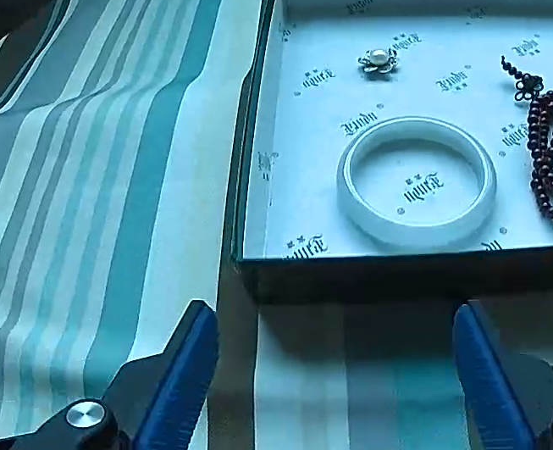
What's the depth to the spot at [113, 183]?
25.3 cm
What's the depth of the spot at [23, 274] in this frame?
22.6 cm
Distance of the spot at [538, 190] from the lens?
20.6 cm
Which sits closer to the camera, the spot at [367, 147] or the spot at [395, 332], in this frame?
the spot at [395, 332]
